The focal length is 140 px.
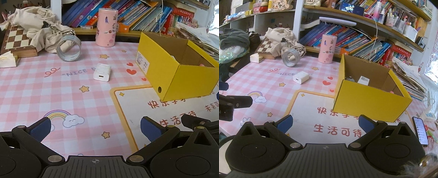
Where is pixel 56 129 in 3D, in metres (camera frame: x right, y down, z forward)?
(-0.106, 0.083, 0.259)

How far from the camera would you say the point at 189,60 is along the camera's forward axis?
523mm

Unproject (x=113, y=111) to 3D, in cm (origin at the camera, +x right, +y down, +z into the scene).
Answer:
(1.0, 5.3, 32.1)

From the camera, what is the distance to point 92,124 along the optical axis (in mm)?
286

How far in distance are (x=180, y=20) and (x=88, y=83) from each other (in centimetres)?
78.6

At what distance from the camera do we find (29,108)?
28.4cm

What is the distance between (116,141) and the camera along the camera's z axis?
0.856 ft

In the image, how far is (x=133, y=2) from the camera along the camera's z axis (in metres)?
0.641

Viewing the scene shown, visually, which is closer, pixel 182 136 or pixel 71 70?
pixel 182 136

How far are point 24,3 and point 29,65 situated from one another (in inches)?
14.08

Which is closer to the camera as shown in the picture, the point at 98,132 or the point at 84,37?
the point at 98,132

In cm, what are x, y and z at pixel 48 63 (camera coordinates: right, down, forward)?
(-20.8, -8.6, 43.8)

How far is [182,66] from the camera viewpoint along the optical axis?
295mm

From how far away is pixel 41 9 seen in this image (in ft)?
1.528

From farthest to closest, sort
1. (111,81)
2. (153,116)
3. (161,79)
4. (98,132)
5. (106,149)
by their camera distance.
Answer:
(111,81) → (161,79) → (153,116) → (98,132) → (106,149)

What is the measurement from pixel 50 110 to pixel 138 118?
0.203m

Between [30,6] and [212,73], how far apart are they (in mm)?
900

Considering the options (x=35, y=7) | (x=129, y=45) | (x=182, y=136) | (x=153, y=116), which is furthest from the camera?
(x=129, y=45)

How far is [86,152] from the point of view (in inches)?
9.21

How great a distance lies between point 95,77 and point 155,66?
179 millimetres

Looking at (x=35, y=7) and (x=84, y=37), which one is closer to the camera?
(x=35, y=7)

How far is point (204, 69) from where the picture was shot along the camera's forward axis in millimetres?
322

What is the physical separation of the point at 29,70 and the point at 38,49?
0.098m
